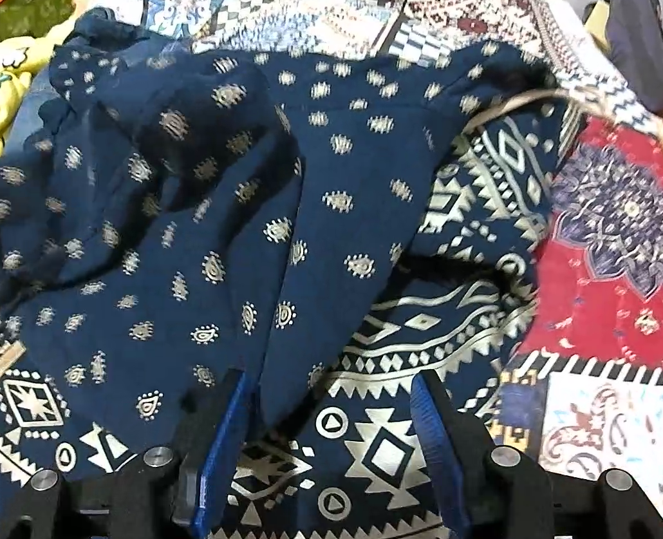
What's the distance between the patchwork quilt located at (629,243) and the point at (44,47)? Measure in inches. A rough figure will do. That's roughly 28 in.
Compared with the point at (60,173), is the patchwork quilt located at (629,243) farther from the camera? yes
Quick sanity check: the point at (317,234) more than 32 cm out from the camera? no
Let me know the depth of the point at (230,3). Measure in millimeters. I'd estimate 391 mm.
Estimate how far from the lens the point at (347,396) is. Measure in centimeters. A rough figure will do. About 14 cm.
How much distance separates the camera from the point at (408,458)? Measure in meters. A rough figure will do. Roughly 0.13 m from the viewpoint.
